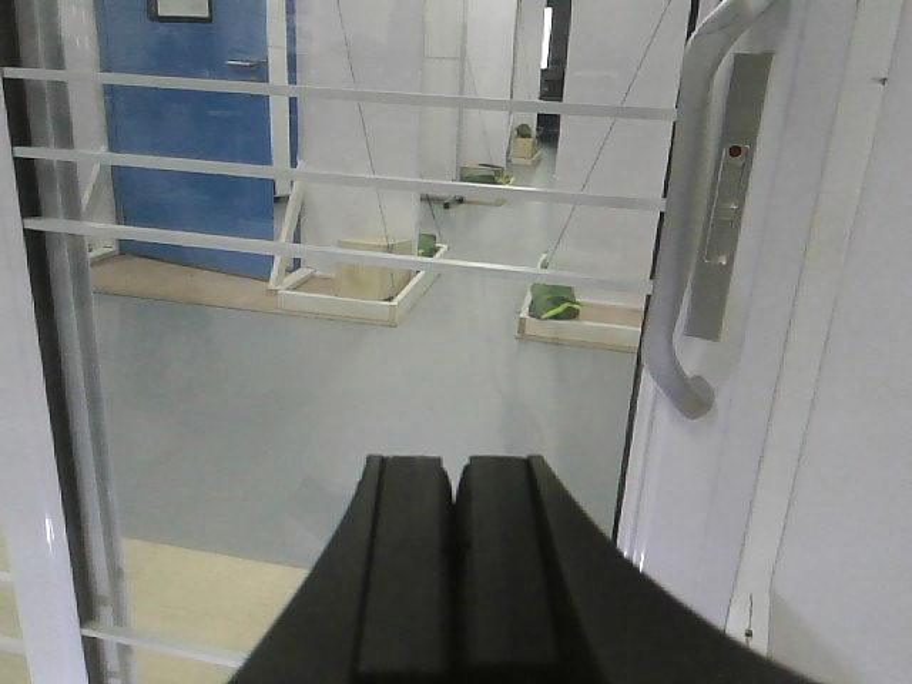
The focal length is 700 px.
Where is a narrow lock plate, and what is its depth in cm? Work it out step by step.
Pixel: (720, 200)
Edge pixels: (700, 339), (753, 53)
Apparent size = √((753 − 700)² + (339 − 53)²) = 291 px
Real size ≈ 21.3 cm
Depth = focal length × real size / apparent size = 700 × 21.3 / 291 = 51.2 cm
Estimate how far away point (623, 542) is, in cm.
64.5
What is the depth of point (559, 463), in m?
0.66
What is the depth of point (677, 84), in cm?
53.2
